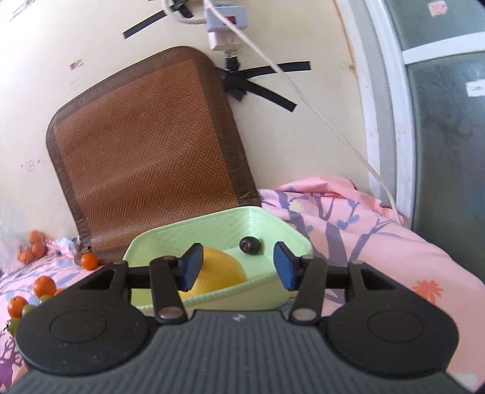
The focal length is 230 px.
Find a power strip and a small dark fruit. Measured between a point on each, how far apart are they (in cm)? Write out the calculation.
Power strip: at (239, 15), depth ~ 27.4 cm
Small dark fruit: at (249, 245), depth ~ 27.0 cm
Offset across the image ~ 34.3 cm
Depth offset = 27.4 - 27.0 = 0.4 cm
Straight-line distance = sqrt(offset across the image**2 + depth offset**2) = sqrt(34.3**2 + 0.4**2) = 34.3 cm
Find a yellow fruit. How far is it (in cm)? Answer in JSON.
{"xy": [221, 272], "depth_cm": 16.0}
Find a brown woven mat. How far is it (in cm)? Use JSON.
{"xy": [145, 170], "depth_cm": 36.9}
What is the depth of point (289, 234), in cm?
21.5
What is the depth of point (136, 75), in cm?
32.8
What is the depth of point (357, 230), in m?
0.282
